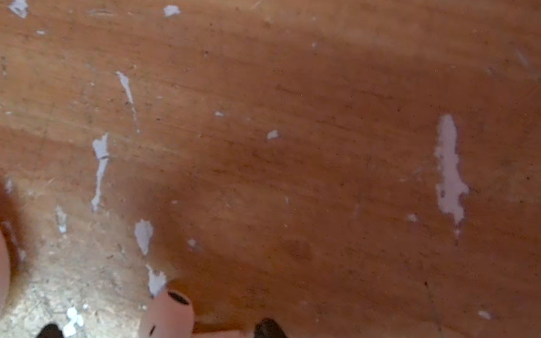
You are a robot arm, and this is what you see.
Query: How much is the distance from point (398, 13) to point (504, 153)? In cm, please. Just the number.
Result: 4.7
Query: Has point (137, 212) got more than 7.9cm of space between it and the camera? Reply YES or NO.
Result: YES
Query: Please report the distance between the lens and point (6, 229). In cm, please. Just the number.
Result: 12.2
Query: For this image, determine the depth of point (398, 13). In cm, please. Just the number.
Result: 12.9
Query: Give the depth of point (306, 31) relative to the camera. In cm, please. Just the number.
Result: 12.6
